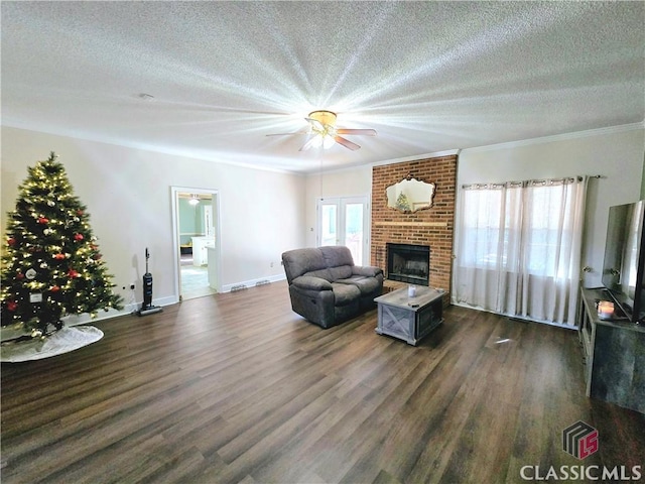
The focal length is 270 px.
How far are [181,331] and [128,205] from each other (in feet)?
7.15

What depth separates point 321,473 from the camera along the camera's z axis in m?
1.61

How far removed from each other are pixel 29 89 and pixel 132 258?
2.54m

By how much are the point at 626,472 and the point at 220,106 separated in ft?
13.4

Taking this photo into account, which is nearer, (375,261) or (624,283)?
(624,283)

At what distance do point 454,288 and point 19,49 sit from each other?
5.60 meters

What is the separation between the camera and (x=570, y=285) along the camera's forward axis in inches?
142

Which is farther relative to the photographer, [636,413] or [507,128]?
[507,128]

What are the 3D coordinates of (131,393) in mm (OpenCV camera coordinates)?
(-1642, 1304, 2326)

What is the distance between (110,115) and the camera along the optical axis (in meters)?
2.96

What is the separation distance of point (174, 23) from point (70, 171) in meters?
3.34

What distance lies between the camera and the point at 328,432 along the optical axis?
6.29 ft

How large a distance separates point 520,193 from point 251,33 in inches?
159

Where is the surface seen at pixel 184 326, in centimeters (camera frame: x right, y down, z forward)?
(-192, 118, 379)

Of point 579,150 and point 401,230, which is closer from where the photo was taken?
point 579,150

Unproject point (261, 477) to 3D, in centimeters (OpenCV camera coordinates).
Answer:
(-36, 138, 158)

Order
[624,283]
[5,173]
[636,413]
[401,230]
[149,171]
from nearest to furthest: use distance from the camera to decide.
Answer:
[636,413]
[624,283]
[5,173]
[149,171]
[401,230]

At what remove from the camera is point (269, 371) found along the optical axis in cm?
267

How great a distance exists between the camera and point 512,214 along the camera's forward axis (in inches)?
157

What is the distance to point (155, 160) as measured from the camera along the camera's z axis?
176 inches

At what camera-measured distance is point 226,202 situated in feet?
17.9

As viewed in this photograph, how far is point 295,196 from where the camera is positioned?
690 cm

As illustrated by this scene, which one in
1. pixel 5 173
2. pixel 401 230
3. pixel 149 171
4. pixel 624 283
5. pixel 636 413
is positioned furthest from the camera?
pixel 401 230
